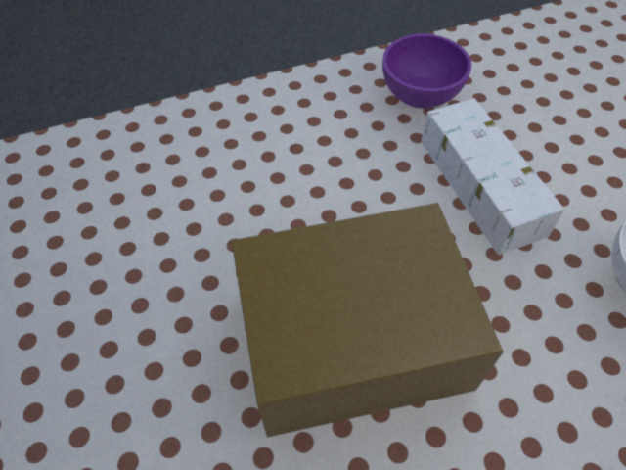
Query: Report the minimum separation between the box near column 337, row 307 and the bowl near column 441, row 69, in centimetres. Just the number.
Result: 17.5
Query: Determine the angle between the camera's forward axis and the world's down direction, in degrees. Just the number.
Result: 34
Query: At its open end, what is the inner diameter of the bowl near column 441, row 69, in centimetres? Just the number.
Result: 8.9
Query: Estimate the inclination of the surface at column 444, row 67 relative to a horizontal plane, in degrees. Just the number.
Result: 58
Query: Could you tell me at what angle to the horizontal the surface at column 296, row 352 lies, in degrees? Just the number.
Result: 0
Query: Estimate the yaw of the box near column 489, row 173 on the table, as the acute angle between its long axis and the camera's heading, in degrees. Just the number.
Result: 20
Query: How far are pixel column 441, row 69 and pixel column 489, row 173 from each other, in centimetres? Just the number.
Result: 19.0
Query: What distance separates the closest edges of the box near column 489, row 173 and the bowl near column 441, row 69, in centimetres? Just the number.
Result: 2.1
